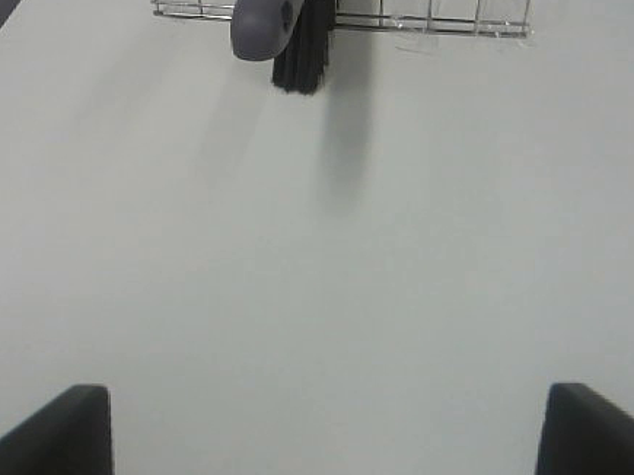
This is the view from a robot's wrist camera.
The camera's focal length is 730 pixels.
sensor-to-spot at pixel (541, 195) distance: 18.1 in
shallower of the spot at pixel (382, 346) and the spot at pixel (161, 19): The spot at pixel (382, 346)
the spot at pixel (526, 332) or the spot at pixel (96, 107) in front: The spot at pixel (526, 332)
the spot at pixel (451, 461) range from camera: 13.9 in
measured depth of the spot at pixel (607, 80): 20.8 in
